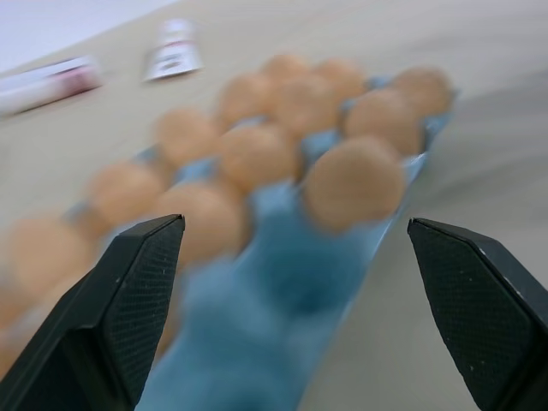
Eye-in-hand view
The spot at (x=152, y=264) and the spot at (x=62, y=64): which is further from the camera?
the spot at (x=62, y=64)
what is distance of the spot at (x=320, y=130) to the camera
185 mm
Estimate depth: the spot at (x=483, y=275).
69 mm
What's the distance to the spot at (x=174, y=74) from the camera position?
420 mm
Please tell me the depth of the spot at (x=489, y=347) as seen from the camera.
67 mm
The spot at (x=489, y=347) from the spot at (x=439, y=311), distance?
18 mm
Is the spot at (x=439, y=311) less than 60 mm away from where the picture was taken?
no
